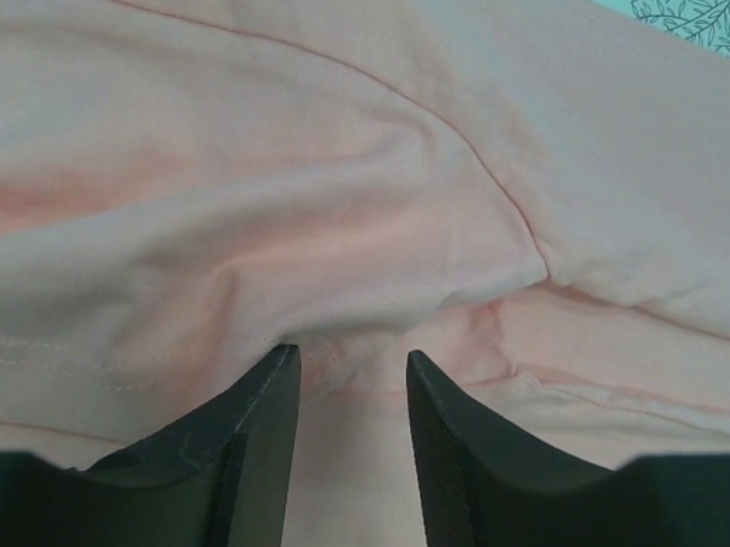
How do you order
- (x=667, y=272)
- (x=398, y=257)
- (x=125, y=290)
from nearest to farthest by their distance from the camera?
(x=125, y=290) → (x=398, y=257) → (x=667, y=272)

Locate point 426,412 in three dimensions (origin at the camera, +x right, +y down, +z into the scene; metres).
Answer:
(0.012, 0.027, 0.106)

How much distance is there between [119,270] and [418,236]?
84 millimetres

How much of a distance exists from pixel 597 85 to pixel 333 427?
148 millimetres

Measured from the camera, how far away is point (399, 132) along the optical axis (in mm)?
161

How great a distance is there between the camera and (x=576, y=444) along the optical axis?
19.0 cm

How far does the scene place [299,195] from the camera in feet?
0.50

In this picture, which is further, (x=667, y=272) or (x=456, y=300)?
(x=667, y=272)

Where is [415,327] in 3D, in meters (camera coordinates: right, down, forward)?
(0.016, 0.017, 0.175)

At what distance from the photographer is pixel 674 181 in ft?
0.66

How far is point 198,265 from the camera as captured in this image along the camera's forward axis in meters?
0.15

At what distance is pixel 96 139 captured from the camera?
15.3cm

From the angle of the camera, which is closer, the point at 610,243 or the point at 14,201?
the point at 14,201

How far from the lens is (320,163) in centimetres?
15.8

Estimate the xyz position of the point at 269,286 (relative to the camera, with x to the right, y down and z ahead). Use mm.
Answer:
(-27, 4, 156)

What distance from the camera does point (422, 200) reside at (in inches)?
6.53

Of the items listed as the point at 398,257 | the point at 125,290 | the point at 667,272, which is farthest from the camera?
the point at 667,272

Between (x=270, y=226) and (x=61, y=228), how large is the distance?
54 mm

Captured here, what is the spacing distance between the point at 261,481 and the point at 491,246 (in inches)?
4.19

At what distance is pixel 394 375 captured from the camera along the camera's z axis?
0.575 ft

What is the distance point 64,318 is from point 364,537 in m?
0.11

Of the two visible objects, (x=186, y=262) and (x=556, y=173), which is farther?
(x=556, y=173)

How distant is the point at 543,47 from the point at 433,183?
7.1cm
